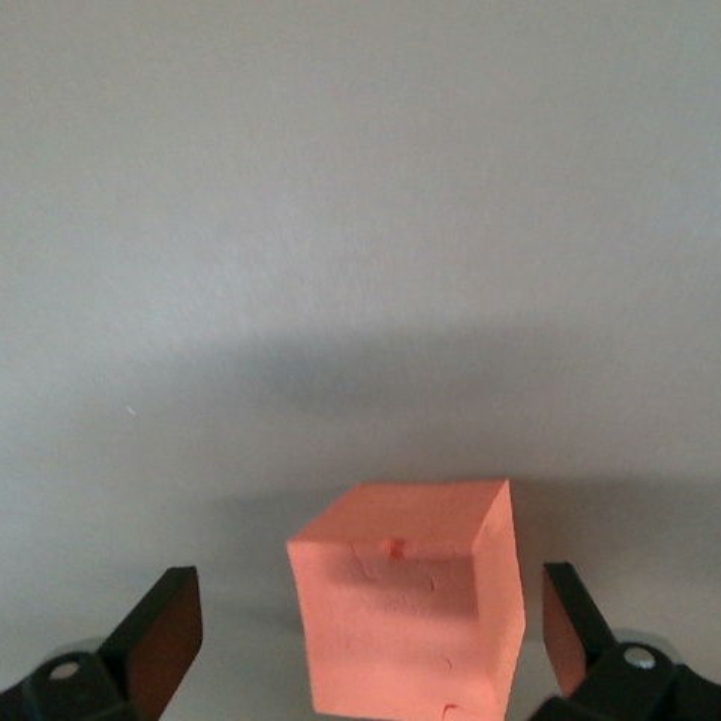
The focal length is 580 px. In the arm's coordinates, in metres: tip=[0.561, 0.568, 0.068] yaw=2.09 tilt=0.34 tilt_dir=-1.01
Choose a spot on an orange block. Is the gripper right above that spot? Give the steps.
Orange block: pixel (404, 570)
Where the gripper would land: (379, 566)
Offset right in the image ≈ 0.008 m
Offset up in the image ≈ 0.001 m
Image right, in the arm's axes = (cos(yaw), sin(yaw)) = (cos(2.09), sin(2.09)) = (-0.496, 0.868)
Image up, in the arm's axes = (-sin(yaw), cos(yaw)) = (-0.868, -0.496)
Move = offset right · image right + offset up · image up = 0.008 · (-0.496, 0.868) + 0.001 · (-0.868, -0.496) = (-0.005, 0.006) m
Goal = tip + move = (0.561, 0.568) + (-0.005, 0.006) = (0.556, 0.574) m
Distance to move = √((-0.005)² + 0.006²) = 0.008 m
Lined up (within 0.02 m)? 0.008 < 0.02, so yes
